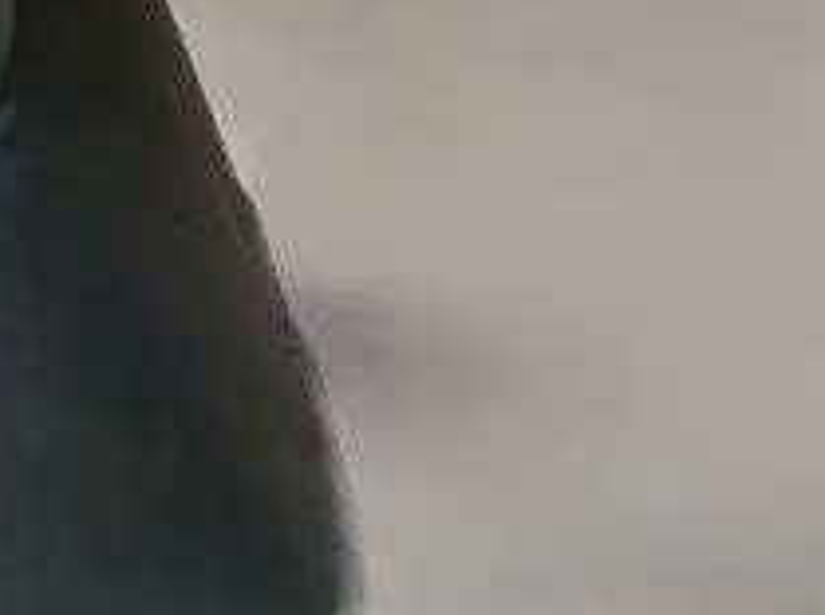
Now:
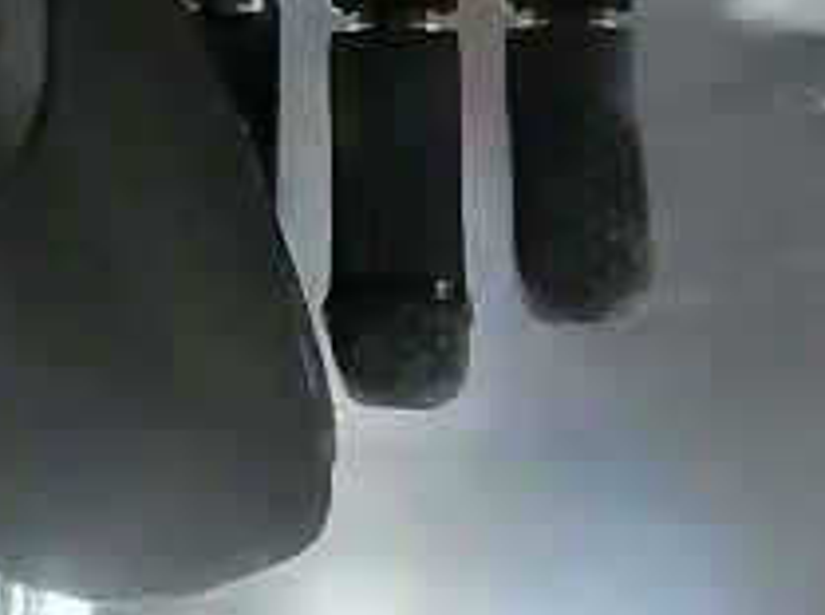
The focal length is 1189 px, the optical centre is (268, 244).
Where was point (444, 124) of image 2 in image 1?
moved
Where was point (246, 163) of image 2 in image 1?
on the gripper
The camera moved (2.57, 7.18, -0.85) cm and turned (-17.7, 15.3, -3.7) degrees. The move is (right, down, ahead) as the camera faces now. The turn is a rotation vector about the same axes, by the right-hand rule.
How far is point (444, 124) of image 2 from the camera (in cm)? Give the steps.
Match in image 1: it moved, so can't triangulate
Depth by eye: about 13.9 cm
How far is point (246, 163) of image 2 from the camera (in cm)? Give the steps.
Match in image 1: it moves with the camera, so can't triangulate
Depth by eye: about 8.0 cm
